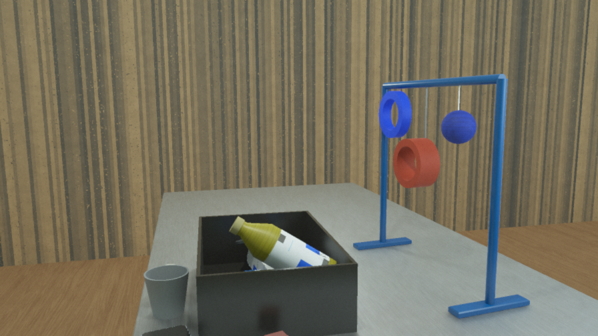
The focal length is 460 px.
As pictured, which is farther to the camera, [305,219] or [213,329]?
[305,219]

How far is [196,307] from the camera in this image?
0.873 m

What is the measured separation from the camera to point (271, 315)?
74.1 centimetres

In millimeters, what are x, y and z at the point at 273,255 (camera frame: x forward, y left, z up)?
(779, 43, -148)

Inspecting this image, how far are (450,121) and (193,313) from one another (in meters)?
0.606

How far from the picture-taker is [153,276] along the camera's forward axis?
860mm

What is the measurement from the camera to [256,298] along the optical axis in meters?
0.732

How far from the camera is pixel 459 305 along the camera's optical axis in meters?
0.848

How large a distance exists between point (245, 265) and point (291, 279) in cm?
36.7

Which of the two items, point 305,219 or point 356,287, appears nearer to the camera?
point 356,287

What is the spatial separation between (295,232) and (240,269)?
16.1 cm

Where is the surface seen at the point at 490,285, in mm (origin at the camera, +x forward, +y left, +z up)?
(843, -349, -215)

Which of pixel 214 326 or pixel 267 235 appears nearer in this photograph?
pixel 214 326

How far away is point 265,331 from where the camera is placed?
74.3 cm

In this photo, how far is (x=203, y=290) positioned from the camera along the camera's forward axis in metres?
0.713

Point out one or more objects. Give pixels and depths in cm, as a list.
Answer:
- bottle [277, 246]: 78.0 cm
- ball [458, 127]: 88.3 cm
- cup [167, 291]: 81.0 cm

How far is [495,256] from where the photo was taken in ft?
2.737

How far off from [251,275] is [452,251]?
2.167ft
